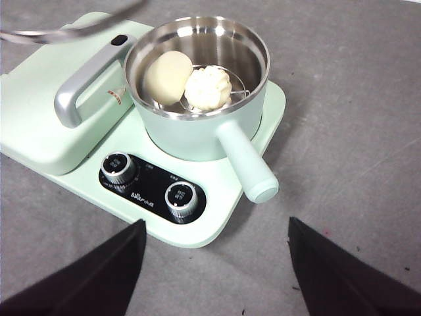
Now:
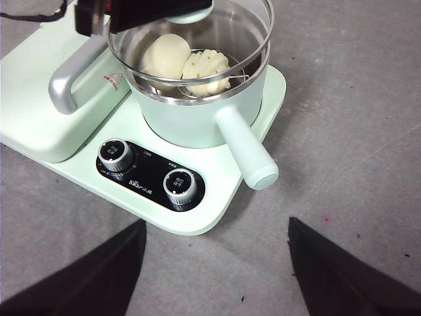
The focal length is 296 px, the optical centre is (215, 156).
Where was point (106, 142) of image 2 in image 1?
[109, 155]
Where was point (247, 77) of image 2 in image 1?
[247, 93]
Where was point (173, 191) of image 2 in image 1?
[175, 204]
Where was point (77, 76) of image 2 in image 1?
[82, 91]
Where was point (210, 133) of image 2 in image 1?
[211, 147]
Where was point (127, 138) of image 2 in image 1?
[130, 151]
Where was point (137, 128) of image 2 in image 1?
[140, 142]
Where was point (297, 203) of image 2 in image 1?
[297, 216]
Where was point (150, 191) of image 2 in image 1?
[152, 204]
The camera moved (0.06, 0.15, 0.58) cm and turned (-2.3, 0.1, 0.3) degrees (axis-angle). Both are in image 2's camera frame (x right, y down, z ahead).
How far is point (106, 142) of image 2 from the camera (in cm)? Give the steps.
In image 1: (109, 155)
Lens distortion: small
With the camera's turn undone = (109, 155) rotated by (2.3, -0.1, -0.3) degrees = (108, 144)
Parallax in x = 108 − 106 = 2 px, too small to triangulate
Depth ≈ 32.9 cm
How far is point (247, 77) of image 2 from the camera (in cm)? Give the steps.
In image 1: (247, 93)
Lens distortion: small
With the camera's turn undone = (247, 93) rotated by (2.3, -0.1, -0.3) degrees = (246, 80)
Parallax in y = 80 − 77 = 3 px, too small to triangulate
Depth ≈ 28.8 cm
